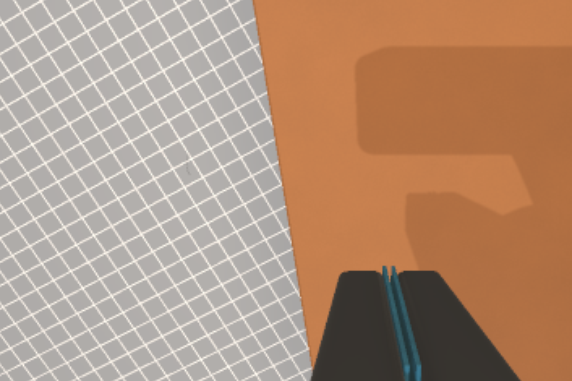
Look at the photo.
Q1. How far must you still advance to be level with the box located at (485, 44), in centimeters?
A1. 10.7 cm

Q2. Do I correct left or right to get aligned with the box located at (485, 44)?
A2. right

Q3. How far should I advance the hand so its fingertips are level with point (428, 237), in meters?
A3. 0.107 m

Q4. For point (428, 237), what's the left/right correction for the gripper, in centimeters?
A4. right: 2.7 cm

